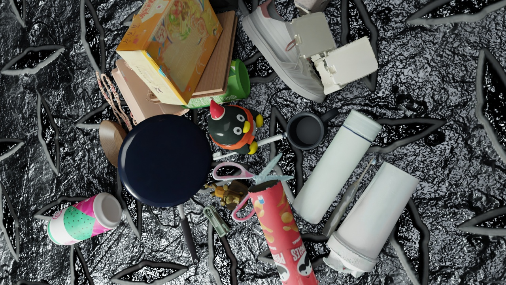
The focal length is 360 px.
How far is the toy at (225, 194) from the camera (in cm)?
77.6
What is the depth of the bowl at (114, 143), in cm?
85.2
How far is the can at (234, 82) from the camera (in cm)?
76.4
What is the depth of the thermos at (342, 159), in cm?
70.7
